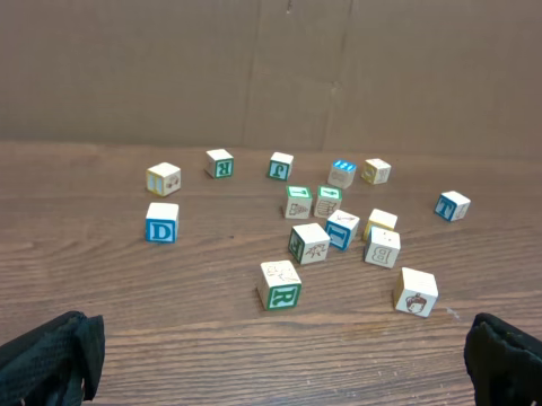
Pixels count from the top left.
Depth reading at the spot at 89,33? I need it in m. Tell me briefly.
Close to 0.509m.

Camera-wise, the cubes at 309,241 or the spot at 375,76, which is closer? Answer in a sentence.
That would be the cubes at 309,241.

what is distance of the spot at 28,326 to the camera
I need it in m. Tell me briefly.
About 0.276m.

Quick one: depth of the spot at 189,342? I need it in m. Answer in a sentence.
The camera is 0.284m from the spot at 189,342.

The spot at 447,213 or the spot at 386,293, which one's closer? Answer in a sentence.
The spot at 386,293 is closer.

